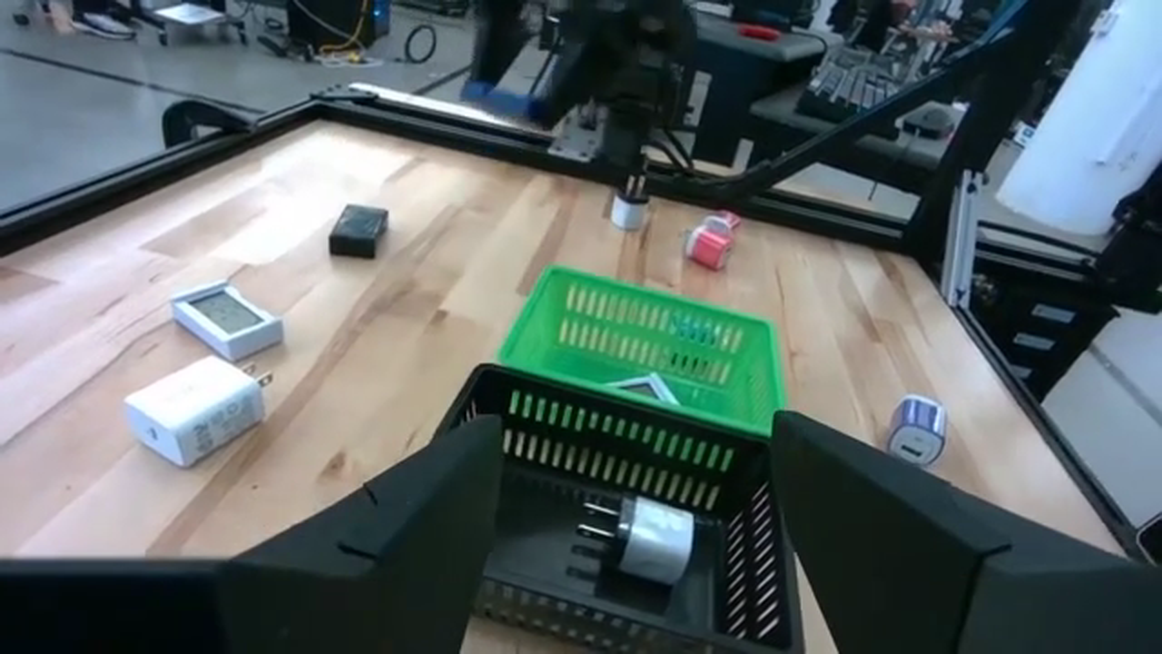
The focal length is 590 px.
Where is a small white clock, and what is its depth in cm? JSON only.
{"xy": [240, 329], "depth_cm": 34.1}
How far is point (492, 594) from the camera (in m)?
0.213
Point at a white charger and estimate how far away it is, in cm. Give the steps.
Location: (195, 409)
Endpoints: (184, 369), (222, 446)
Size in the image = √((222 - 184)² + (446 - 369)²) = 86 px
Physical size ≈ 4.2 cm
Distance from the camera = focal length · physical size / size in the image = 590 · 4.2 / 86 = 28.8 cm
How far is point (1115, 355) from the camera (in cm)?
227.7
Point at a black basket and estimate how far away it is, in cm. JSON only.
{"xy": [600, 447], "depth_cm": 29.6}
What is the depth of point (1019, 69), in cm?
56.2
